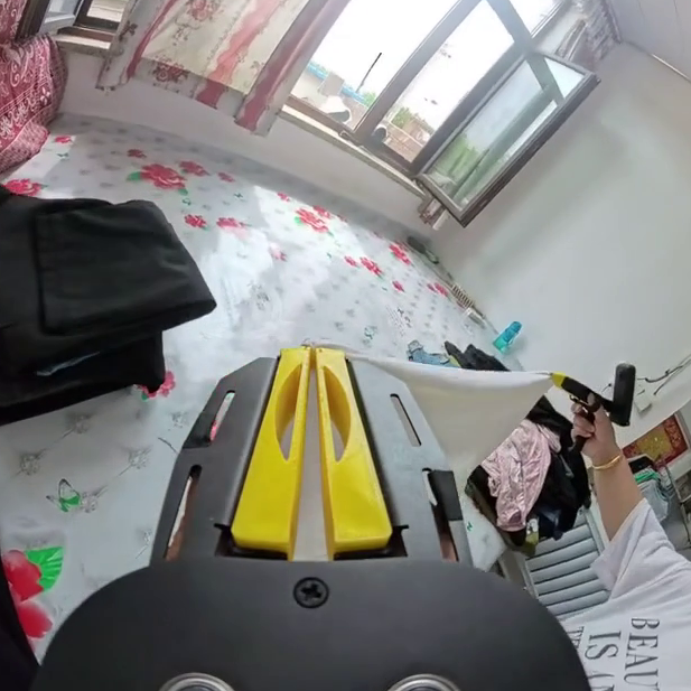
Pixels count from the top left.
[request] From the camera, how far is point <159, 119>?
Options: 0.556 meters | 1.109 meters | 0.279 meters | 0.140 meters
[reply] 1.109 meters
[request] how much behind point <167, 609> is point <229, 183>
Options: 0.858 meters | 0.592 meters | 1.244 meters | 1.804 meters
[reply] 1.244 meters
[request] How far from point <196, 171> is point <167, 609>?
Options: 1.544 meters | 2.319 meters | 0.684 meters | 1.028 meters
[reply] 1.544 meters
